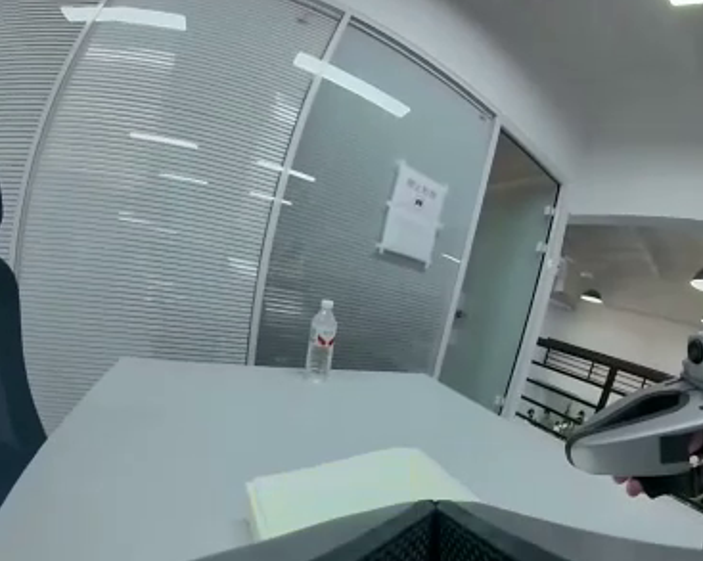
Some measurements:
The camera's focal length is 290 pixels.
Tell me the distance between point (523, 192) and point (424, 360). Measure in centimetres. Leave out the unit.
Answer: 150
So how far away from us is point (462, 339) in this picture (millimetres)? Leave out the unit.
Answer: 1867
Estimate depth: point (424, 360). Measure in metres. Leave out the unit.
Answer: 1.64
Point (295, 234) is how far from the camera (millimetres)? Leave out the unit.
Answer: 1336
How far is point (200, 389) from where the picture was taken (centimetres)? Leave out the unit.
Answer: 61
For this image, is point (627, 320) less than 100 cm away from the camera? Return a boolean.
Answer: False
